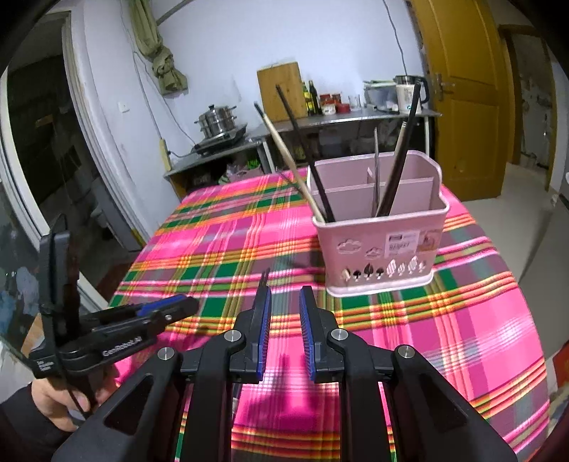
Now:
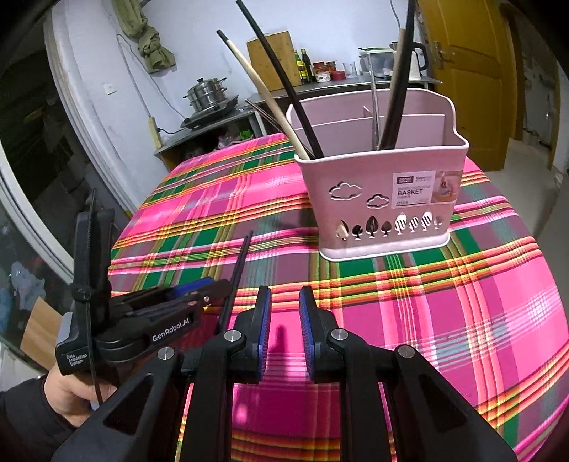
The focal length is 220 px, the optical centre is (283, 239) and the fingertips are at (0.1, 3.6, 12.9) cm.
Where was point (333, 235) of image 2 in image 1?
[338, 277]
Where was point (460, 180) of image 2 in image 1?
[445, 228]
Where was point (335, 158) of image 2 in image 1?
[343, 224]
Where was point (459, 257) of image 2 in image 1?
[439, 293]
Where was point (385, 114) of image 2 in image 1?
[385, 184]
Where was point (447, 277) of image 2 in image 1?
[427, 309]
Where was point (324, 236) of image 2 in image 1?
[331, 277]
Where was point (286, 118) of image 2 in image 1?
[306, 184]
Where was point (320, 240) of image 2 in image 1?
[327, 279]
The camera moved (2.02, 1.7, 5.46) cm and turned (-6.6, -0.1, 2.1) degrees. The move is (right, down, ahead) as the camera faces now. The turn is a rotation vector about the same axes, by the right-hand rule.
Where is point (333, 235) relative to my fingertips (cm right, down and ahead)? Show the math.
In image 1: (338, 277)
Lens distortion: too large to triangulate
Estimated depth ≈ 19.9 cm
Right of the camera = (x - centre x) × depth / focal length = (333 - 283) × 19.9 / 220 = 4.5 cm
Down from the camera = (y - centre y) × depth / focal length = (235 - 239) × 19.9 / 220 = -0.4 cm
From the fingertips = (right, down, depth) - fingertips = (4.5, -0.4, 19.9) - (0.1, 3.6, 12.9) = (4.4, -4.0, 7.0) cm
Between the fingers? no
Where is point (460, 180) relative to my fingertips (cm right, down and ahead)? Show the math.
In image 1: (445, 228)
Lens distortion: too large to triangulate
Estimated depth ≈ 13.5 cm
Right of the camera ≈ 15.0 cm
Down from the camera ≈ -4.9 cm
From the fingertips = (right, down, depth) - fingertips = (15.0, -4.9, 13.5) - (0.1, 3.6, 12.9) = (14.9, -8.5, 0.6) cm
Between the fingers? no
